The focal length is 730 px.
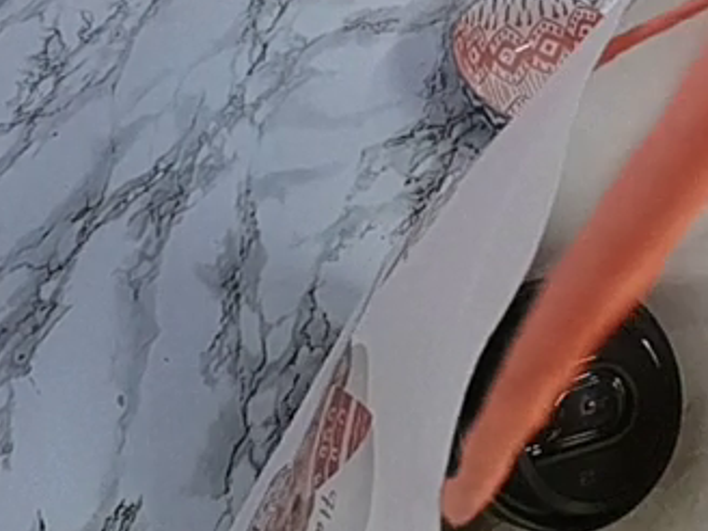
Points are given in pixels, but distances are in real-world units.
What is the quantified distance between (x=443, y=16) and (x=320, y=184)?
168 mm

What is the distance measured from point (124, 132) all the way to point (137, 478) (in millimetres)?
220

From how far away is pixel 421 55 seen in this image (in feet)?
1.590

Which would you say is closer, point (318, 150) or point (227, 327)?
point (227, 327)

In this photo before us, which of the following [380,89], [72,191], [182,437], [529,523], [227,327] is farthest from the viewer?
[380,89]

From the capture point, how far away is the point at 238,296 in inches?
16.00

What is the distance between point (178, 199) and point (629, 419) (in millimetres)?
298

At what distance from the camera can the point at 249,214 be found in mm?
428

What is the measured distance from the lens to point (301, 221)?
0.427m

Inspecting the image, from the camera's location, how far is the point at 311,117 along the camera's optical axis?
1.507 feet

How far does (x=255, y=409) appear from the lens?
37.8 cm

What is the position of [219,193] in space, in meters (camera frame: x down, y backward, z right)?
(-0.044, -0.435, -0.082)

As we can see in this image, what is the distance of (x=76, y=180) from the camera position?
1.442 feet

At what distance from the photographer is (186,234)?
423mm

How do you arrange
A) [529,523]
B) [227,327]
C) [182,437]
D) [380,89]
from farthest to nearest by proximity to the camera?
1. [380,89]
2. [227,327]
3. [182,437]
4. [529,523]

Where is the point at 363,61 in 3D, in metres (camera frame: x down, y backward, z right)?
(-0.138, -0.480, 0.006)

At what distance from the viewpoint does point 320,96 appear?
46.8cm

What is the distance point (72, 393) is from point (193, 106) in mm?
199

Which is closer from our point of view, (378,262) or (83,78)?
(378,262)

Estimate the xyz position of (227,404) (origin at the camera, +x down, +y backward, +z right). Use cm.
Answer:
(7.4, -37.9, -6.7)

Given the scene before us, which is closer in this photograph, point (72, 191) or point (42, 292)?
point (42, 292)

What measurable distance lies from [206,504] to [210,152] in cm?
21.4

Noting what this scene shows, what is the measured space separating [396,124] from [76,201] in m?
0.207
